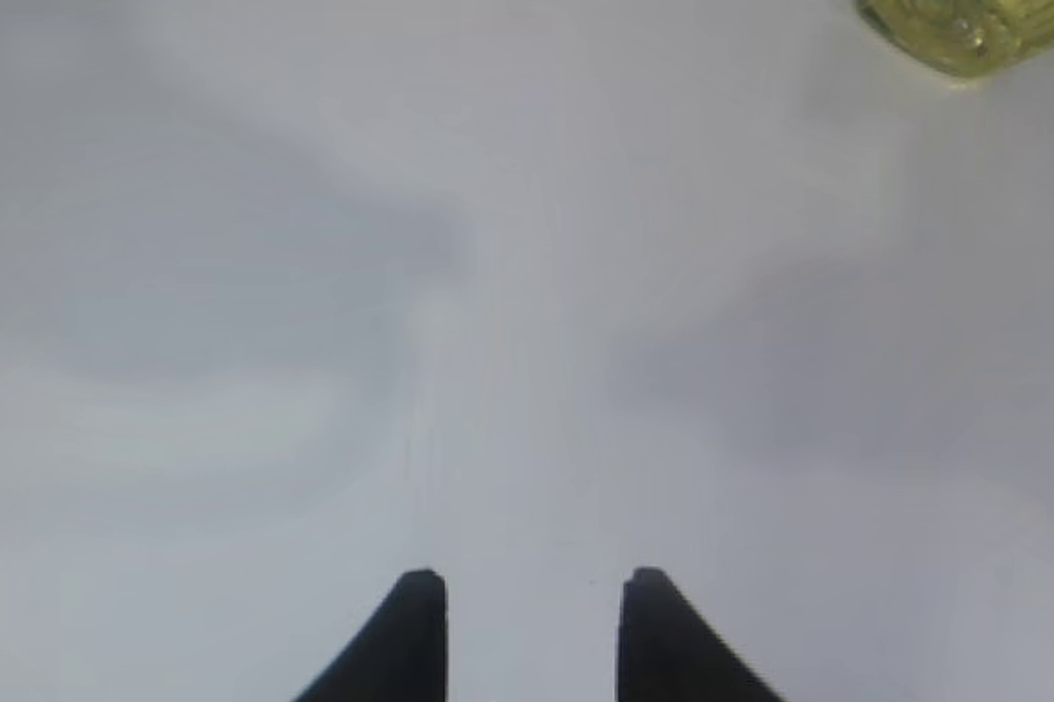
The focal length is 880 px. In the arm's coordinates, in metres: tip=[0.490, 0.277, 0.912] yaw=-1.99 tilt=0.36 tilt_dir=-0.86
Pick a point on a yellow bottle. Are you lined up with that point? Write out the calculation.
Yellow bottle: pixel (965, 36)
Where the gripper would land: (450, 481)
Error right in the image ~ 0.157 m
Error up in the image ~ 0.137 m
Image right, in the arm's axes = (cos(yaw), sin(yaw)) = (cos(-1.99), sin(-1.99)) = (-0.407, -0.913)
Image up, in the arm's axes = (-sin(yaw), cos(yaw)) = (0.913, -0.407)
Move = error right * image right + error up * image up = 0.157 * (-0.407, -0.913) + 0.137 * (0.913, -0.407) = (0.061, -0.199) m
New position = tip + move = (0.490, 0.277) + (0.061, -0.199) = (0.551, 0.078) m
Length of the move = sqrt(0.061**2 + (-0.199)**2) = 0.208 m
Lined up (within 0.02 m)? 0.208 >= 0.02, so no
